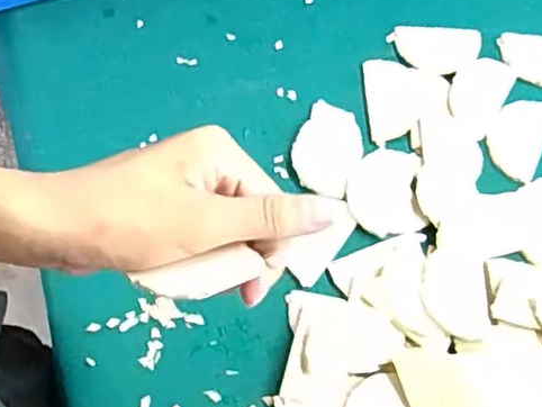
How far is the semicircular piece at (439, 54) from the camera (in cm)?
55.6
